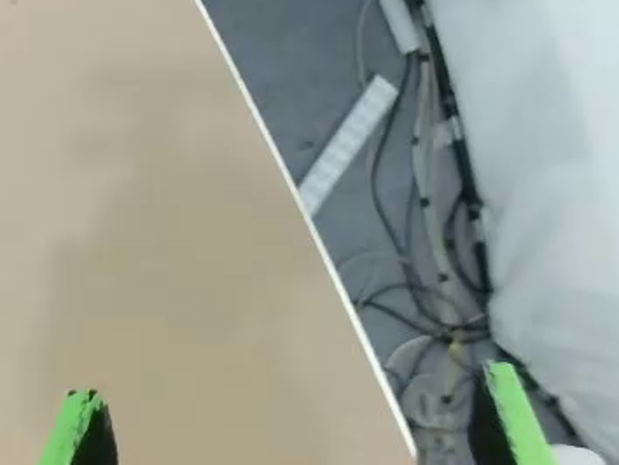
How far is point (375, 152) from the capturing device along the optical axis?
1.248 meters

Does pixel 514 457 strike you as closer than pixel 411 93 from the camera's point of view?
Yes

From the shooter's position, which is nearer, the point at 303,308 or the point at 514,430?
the point at 514,430

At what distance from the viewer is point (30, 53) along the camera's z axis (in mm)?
298

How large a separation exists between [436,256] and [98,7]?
106.5cm

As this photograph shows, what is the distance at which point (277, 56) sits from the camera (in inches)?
47.01

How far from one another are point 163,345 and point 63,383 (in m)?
0.058

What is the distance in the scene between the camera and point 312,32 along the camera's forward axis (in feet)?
3.979

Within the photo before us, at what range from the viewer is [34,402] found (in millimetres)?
306

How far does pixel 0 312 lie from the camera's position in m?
0.300

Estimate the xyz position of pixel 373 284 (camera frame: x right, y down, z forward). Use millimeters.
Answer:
(127, 101, 1252)

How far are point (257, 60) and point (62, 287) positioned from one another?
3.102ft

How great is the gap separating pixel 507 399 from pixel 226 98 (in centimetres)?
24.7

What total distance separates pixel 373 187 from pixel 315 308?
91.2cm

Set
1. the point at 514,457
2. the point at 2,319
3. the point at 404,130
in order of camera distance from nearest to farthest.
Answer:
the point at 514,457
the point at 2,319
the point at 404,130

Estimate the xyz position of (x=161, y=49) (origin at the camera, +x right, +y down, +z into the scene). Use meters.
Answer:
(-0.076, -0.097, 0.319)

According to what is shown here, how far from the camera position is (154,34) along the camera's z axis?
0.317 m

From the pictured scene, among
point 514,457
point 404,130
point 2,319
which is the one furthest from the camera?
point 404,130

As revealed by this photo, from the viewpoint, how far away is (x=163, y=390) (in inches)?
12.94

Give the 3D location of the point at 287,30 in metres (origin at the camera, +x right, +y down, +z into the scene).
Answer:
(-0.037, -0.394, 1.198)

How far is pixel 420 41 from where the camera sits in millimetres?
1281

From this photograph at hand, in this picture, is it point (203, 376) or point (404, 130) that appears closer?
point (203, 376)
